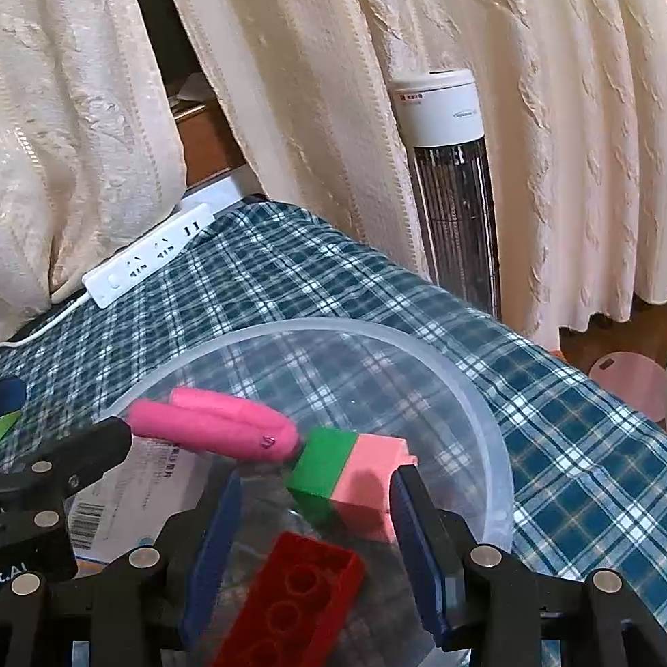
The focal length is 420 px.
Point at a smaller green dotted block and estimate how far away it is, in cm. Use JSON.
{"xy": [313, 479], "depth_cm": 15.5}
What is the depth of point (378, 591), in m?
0.144
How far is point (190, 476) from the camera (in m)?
0.189
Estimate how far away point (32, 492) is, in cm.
9.8
